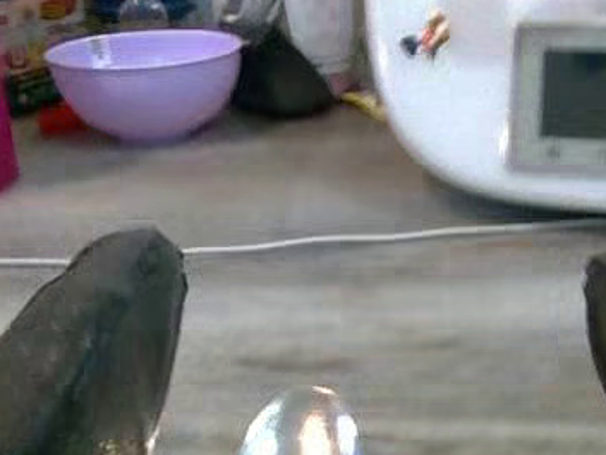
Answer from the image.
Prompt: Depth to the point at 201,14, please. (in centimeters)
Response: Around 61.9 centimeters.

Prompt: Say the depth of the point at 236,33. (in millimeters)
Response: 571 millimeters or so.

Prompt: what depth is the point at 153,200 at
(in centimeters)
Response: Maybe 41.6 centimeters.

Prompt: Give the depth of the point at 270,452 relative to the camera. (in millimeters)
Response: 200 millimeters.

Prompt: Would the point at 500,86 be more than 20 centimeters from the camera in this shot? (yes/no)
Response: Yes

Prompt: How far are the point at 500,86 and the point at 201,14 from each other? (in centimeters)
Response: Somewhere around 33.8 centimeters.

